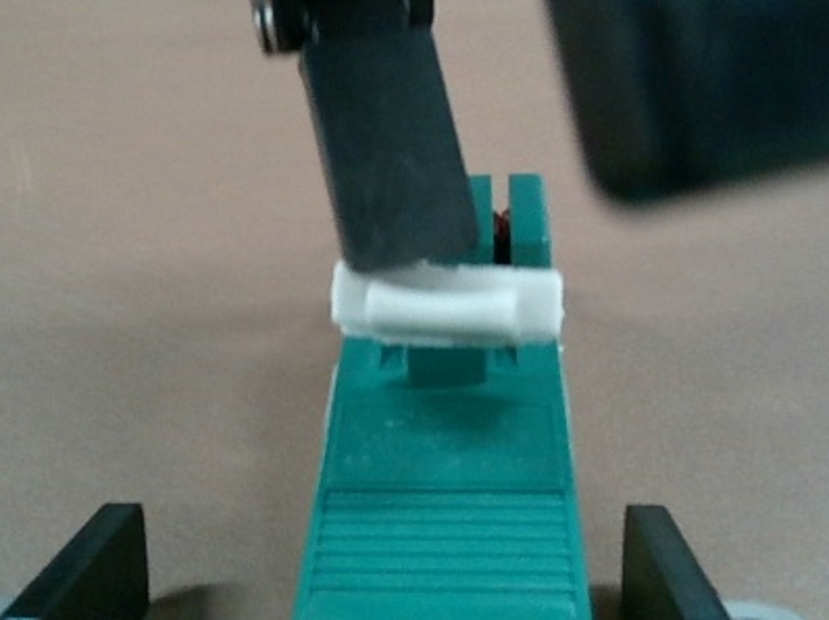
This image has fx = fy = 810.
Figure out the length of the white toggle.
(1) 37mm
(2) 9mm
(3) 18mm
-> 1
Range to the white toggle?
(1) 127mm
(2) 58mm
-> 1
How wide is the white toggle from the gripper's point of view?
-> 13mm
